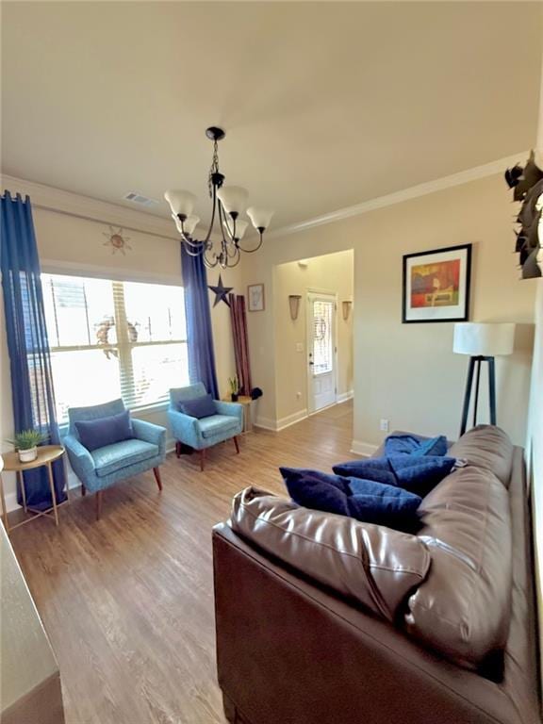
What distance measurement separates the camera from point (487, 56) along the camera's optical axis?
1.52 meters

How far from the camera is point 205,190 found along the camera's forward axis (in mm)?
2953

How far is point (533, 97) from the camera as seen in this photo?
1796 millimetres

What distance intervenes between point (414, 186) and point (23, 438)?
13.2 feet

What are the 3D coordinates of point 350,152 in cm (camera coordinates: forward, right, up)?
(235, 60, 160)

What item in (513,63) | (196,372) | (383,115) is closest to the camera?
(513,63)

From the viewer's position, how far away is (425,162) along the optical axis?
253cm

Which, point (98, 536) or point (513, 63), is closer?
point (513, 63)

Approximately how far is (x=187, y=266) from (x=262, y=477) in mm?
2666

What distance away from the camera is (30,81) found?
161cm

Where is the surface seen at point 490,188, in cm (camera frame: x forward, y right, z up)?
(262, 187, 148)

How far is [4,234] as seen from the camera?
97.4 inches

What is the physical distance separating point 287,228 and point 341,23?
9.07 feet

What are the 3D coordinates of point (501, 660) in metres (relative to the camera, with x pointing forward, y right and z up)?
(0.67, 0.50, -0.64)

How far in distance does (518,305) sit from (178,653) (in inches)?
131

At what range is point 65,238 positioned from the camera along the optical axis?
2.93 metres

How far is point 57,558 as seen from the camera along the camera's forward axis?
2090mm

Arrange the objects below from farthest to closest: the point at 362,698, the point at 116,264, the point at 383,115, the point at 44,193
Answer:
the point at 116,264
the point at 44,193
the point at 383,115
the point at 362,698

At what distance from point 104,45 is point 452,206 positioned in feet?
9.25

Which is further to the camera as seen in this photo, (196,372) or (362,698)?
(196,372)

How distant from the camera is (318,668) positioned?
85 centimetres

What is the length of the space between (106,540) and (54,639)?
2.44 feet

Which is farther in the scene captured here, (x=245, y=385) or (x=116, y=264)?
(x=245, y=385)
